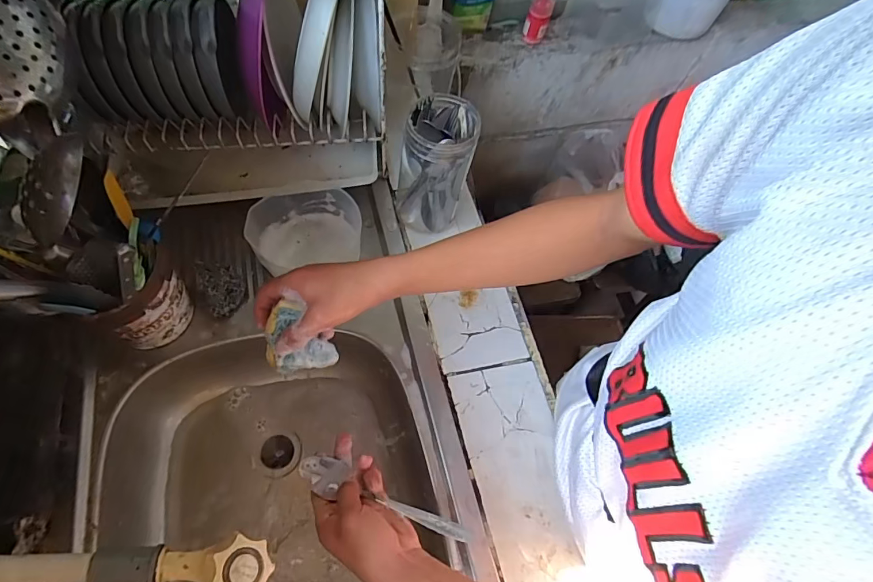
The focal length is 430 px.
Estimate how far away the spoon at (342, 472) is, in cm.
42.6
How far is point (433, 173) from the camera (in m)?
0.531
